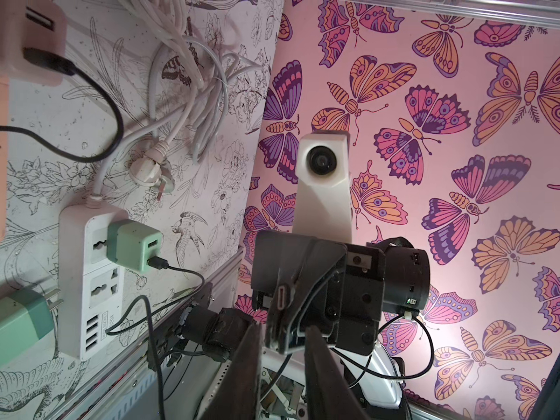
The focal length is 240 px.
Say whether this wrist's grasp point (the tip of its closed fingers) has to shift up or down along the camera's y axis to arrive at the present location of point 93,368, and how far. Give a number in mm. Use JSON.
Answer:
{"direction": "down", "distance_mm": 146}

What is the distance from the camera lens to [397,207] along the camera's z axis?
659 millimetres

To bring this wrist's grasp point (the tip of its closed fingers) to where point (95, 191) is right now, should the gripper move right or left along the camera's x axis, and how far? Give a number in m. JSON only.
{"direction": "left", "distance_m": 0.190}

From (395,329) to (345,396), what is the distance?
31.78 inches

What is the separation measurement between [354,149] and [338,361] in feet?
1.639

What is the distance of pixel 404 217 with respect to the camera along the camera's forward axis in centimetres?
65.9

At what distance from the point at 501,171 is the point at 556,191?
0.130m

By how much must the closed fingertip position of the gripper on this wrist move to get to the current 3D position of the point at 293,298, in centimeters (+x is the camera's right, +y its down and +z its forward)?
(0.4, -0.8, 2.1)

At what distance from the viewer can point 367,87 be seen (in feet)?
2.039

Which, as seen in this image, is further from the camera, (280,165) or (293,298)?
(280,165)

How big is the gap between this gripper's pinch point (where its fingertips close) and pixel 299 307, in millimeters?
19

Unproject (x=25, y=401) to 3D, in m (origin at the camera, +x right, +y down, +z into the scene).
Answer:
(-0.257, 0.182, 0.248)

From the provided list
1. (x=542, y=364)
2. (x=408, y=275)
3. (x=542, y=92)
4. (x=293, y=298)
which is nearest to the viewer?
(x=293, y=298)

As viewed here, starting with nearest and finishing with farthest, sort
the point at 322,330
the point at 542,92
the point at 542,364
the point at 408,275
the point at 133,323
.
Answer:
the point at 322,330 < the point at 408,275 < the point at 133,323 < the point at 542,92 < the point at 542,364

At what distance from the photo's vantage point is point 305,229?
0.653ft

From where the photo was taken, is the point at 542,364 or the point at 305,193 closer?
the point at 305,193

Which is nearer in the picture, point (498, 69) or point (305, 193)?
point (305, 193)

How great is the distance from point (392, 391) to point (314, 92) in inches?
25.48

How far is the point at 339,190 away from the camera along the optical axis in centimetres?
17.3

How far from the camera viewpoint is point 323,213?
0.187 meters

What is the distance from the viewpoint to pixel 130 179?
298mm

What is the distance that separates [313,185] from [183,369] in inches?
23.43

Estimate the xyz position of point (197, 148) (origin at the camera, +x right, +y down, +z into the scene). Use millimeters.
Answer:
(-122, -85, 352)

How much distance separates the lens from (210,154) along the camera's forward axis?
0.457m

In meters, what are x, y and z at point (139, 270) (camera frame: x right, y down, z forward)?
(-0.143, 0.058, 0.246)

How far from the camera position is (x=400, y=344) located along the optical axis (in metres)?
0.731

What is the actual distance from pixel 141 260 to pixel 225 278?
472mm
